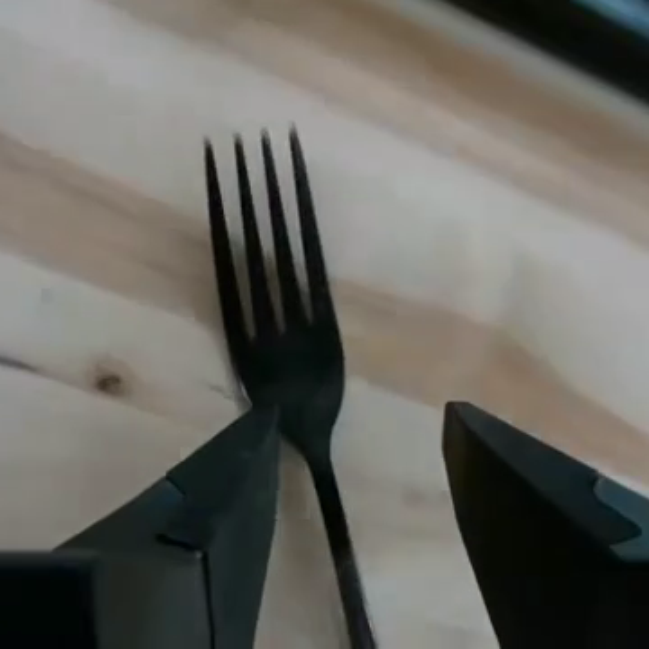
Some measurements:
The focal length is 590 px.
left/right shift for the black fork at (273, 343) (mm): left by 19
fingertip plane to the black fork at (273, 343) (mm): 21
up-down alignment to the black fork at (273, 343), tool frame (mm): up by 9
